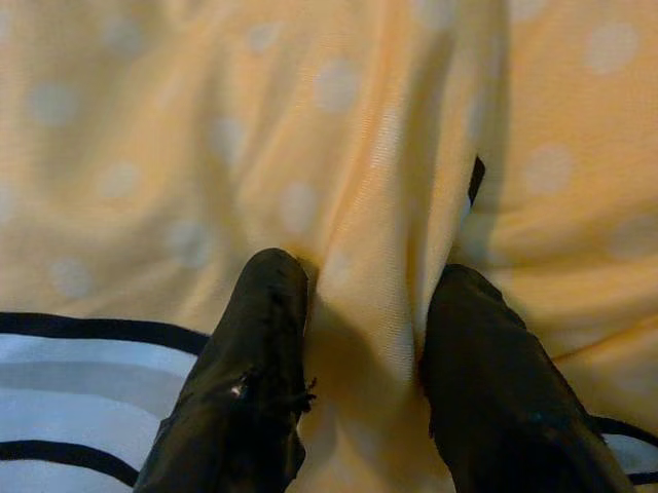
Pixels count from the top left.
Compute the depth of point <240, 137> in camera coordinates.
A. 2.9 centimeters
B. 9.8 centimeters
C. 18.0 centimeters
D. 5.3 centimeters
B
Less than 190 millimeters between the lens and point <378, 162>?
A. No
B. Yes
B
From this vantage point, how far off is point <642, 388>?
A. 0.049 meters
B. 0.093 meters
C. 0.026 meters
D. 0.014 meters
B
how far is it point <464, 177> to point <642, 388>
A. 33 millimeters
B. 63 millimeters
B
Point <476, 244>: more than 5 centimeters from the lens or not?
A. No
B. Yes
B
